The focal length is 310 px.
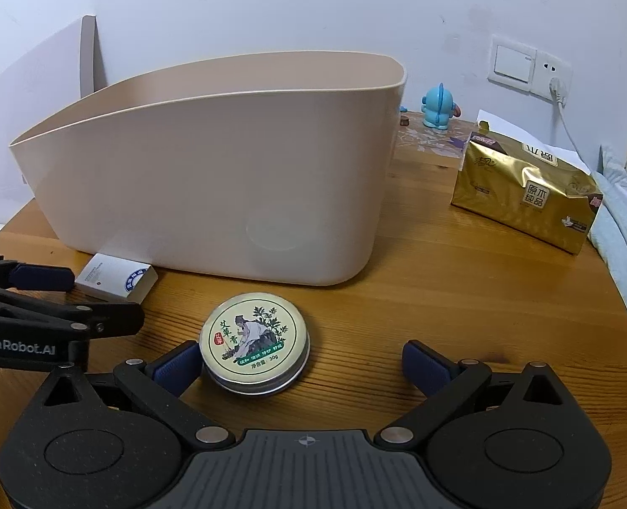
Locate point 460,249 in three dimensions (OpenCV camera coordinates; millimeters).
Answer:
(111, -5, 219)

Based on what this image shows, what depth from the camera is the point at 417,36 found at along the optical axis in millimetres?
407

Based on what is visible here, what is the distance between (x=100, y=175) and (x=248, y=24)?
0.47 metres

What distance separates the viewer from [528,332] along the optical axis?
0.525 ft

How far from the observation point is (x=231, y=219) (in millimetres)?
151

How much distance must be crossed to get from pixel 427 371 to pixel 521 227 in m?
0.20

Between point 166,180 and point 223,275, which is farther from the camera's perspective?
point 223,275

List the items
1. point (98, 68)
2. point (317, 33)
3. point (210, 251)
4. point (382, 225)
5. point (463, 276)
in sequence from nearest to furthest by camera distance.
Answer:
1. point (210, 251)
2. point (463, 276)
3. point (382, 225)
4. point (317, 33)
5. point (98, 68)

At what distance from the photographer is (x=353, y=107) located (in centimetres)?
10.7

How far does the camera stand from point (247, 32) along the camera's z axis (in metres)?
0.45

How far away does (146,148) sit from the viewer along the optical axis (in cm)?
12.4

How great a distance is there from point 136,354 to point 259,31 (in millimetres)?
540

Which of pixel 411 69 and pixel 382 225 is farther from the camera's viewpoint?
pixel 411 69

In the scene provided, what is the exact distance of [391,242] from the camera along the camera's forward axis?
225mm

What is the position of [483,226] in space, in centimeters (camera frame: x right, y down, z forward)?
(14.6, -2.6, 24.1)

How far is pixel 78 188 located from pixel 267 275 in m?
0.13

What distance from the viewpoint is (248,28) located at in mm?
444

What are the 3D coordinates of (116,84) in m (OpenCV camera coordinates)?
(-0.219, -0.196, 0.263)

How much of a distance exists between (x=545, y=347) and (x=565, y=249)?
0.12 meters

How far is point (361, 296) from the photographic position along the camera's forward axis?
18.6cm

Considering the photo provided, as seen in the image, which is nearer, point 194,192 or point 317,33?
point 194,192

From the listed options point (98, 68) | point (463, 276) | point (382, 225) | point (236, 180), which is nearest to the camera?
point (236, 180)

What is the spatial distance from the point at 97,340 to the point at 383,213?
0.23 m
